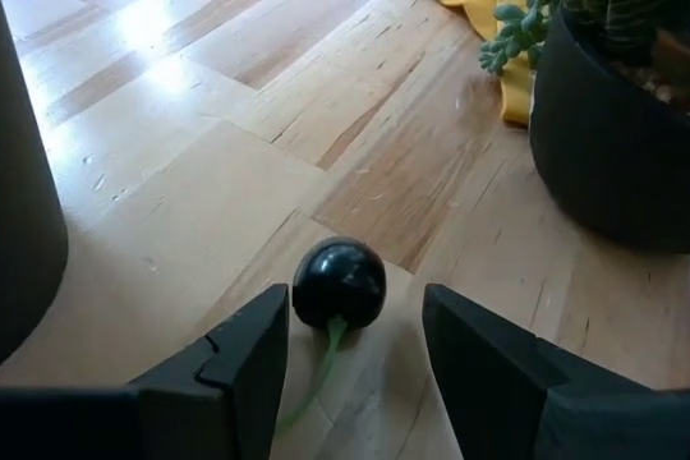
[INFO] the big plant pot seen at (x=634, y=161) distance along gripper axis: 0.6 in
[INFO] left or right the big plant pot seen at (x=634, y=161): Right
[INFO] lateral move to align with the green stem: Left by 0.3 in
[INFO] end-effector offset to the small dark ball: Left by 0.3 in, up by 0.2 in, back by 0.1 in
